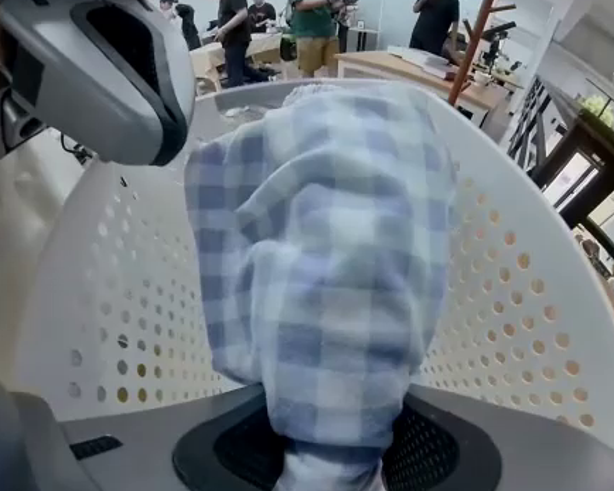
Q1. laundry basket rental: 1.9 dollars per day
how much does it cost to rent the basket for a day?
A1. it costs 1.9 dollars per day.

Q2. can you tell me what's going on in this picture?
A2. a gripper is holding a blue and white checkered cloth at a white basket full of holes, with people and tables in the background.

Q3. Give the 3D distance separating the spot at pixel x=532, y=323 and the cloth at pixel x=321, y=265.
A3. Somewhere around 115 mm.

Q4. Say the depth of the spot at pixel x=532, y=323.
A4. 69 mm.

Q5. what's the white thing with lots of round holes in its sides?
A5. it's a plastic laundry basket.

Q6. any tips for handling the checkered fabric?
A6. pinch a fold and lift gently

Q7. What distance is the cloth at pixel x=321, y=265 from the camera at?
A7. 69 mm from the camera.

